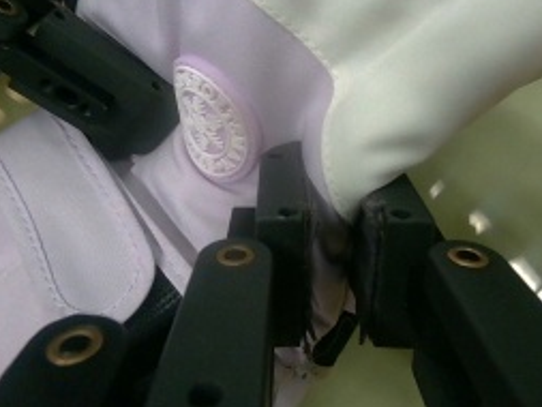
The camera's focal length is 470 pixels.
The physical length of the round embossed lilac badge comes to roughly 0.021m.
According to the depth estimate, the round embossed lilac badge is 0.092m from the camera.
